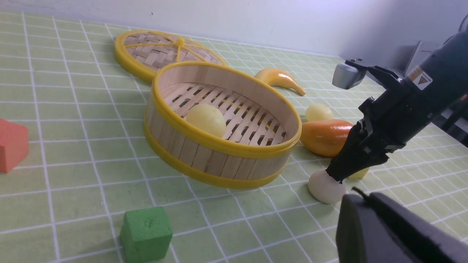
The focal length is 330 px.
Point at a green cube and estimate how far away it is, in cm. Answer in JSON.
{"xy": [147, 230], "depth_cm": 28.7}
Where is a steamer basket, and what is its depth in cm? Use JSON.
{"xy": [239, 161], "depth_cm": 38.9}
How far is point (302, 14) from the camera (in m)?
0.929
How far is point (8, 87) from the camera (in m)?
0.416
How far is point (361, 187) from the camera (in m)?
0.516
